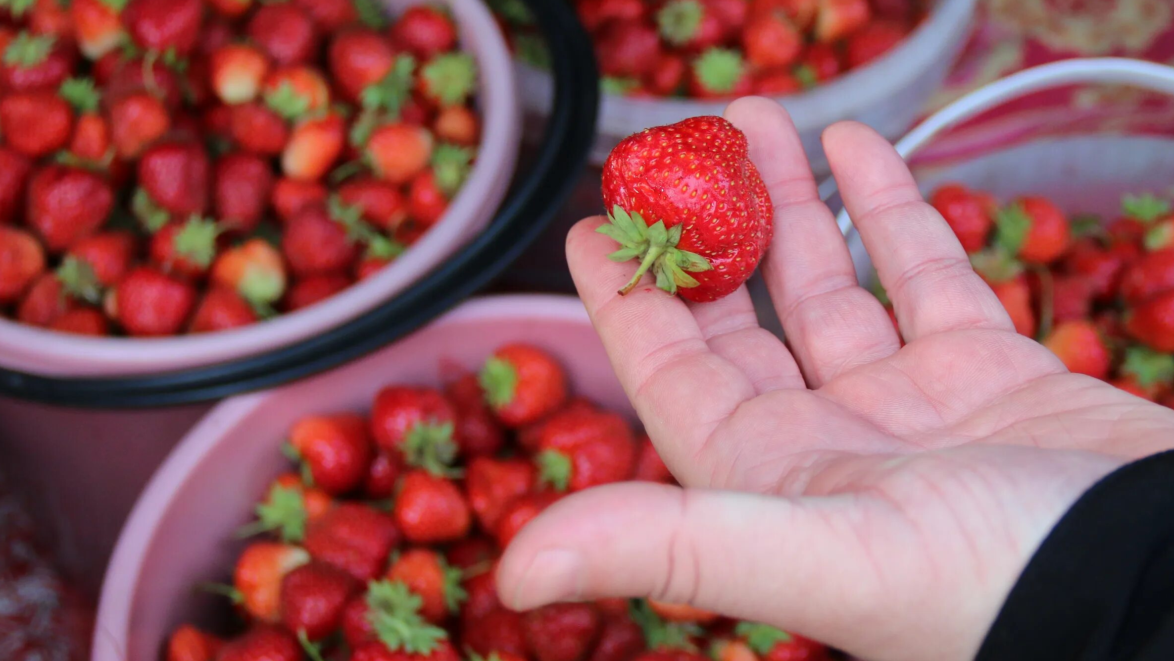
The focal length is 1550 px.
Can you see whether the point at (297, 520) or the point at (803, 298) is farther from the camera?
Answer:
The point at (297, 520).
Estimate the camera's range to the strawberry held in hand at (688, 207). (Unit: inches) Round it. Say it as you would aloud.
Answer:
Twelve inches.
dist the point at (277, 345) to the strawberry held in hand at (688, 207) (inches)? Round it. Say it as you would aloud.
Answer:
Five inches.
